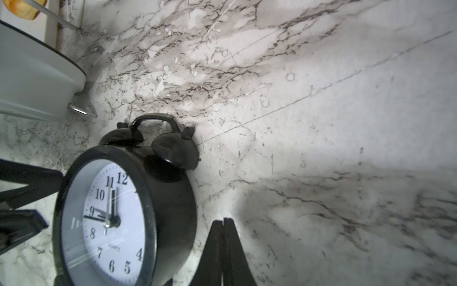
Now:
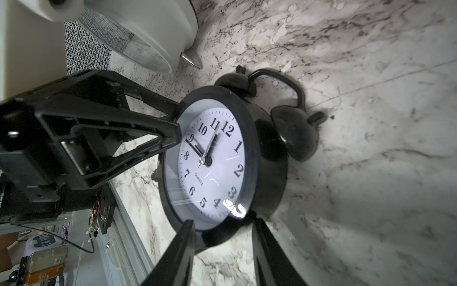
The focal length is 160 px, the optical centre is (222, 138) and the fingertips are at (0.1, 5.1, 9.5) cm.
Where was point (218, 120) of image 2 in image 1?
[112, 176]
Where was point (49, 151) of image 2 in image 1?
out of view
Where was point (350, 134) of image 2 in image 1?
[211, 172]
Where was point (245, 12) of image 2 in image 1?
[130, 63]
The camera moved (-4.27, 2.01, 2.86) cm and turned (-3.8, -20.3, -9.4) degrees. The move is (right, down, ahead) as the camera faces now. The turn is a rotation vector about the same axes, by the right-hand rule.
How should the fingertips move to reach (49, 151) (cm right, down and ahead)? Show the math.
In image 1: out of view, so can't triangulate
Depth by eye: about 10.7 cm
Right of the camera = (x - centre x) * depth / focal length = (49 - 222) * 10.7 / 160 = -11.6 cm
Down from the camera = (y - centre y) * depth / focal length = (151 - 138) * 10.7 / 160 = 0.9 cm
From the fingertips = (right, down, depth) - fingertips = (-11.6, 0.9, 10.7) - (0.1, 5.1, 9.5) = (-11.7, -4.2, 1.2) cm
Is that point where the fingertips would close? no
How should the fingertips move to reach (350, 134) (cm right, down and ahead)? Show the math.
In image 1: (211, 172)
Lens distortion: small
With the camera's turn undone = (211, 172) rotated by (3.8, 20.3, 9.4) degrees = (264, 164)
Shift in x = 264 - 350 = -86 px
Pixels from centre = 264 - 222 = 42 px
Depth = (focal length * move right - pixels from centre * move ahead) / shift = (160 * (-4.27) - 42 * 2.86) / (-86) = (-683.2 - 120.12) / (-86) = -803.32 / (-86) = 9.3 cm
Right of the camera = (x - centre x) * depth / focal length = (350 - 222) * 9.3 / 160 = 7.4 cm
Down from the camera = (y - centre y) * depth / focal length = (134 - 138) * 9.3 / 160 = -0.2 cm
From the fingertips = (right, down, depth) - fingertips = (7.4, -0.2, 9.3) - (0.1, 5.1, 9.5) = (7.3, -5.3, -0.2) cm
Is that point where the fingertips would close? no
